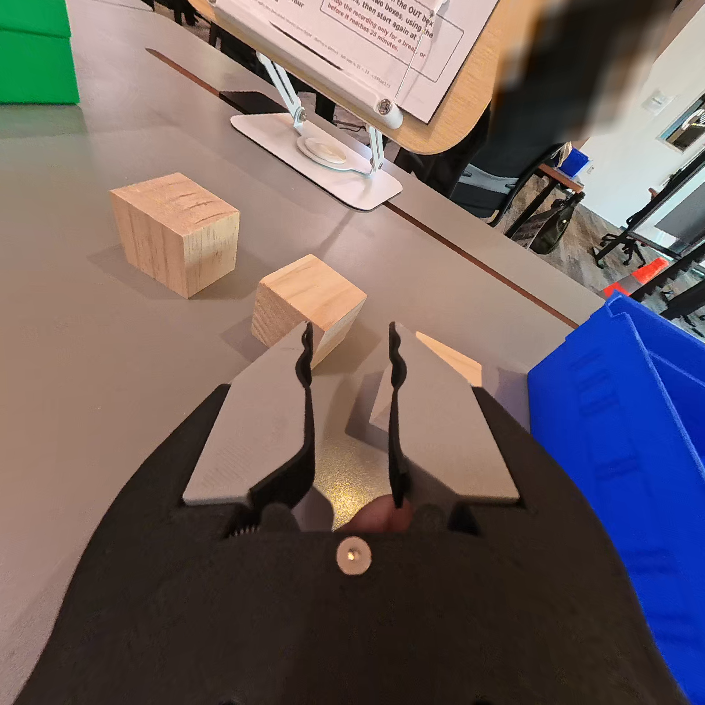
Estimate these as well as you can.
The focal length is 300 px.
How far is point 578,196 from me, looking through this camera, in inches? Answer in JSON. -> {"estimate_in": 68.9}
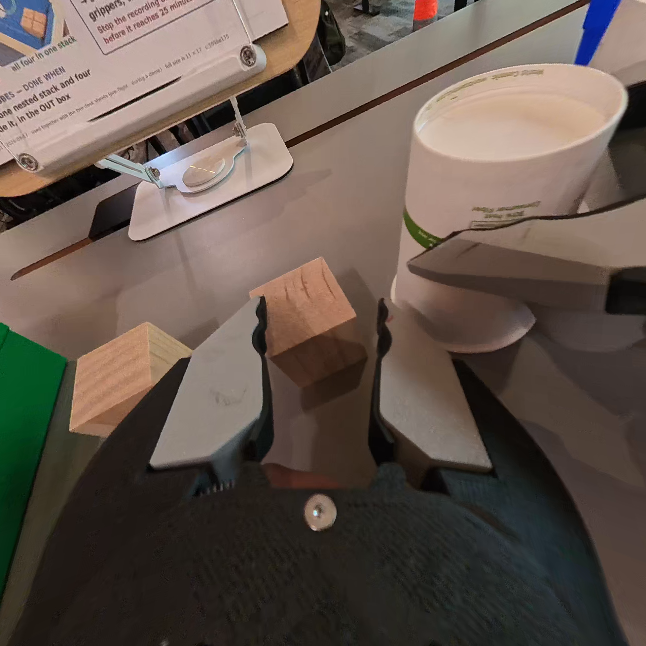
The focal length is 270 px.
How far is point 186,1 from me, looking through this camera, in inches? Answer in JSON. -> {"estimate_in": 7.8}
